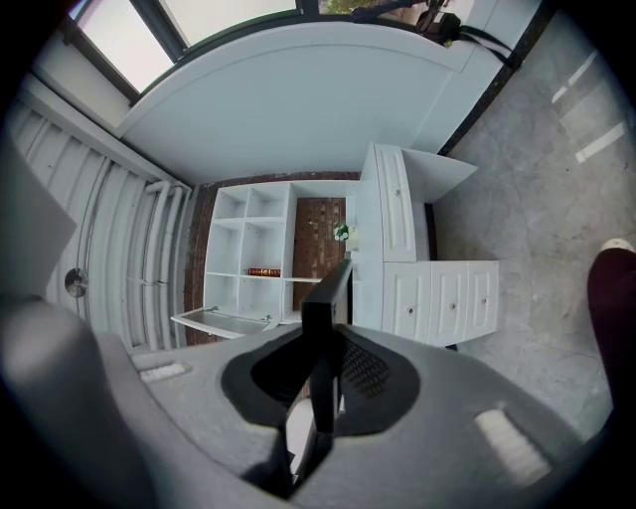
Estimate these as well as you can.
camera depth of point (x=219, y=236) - 1198 mm.
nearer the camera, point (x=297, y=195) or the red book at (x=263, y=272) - The red book at (x=263, y=272).
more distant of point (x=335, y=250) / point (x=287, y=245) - Point (x=335, y=250).
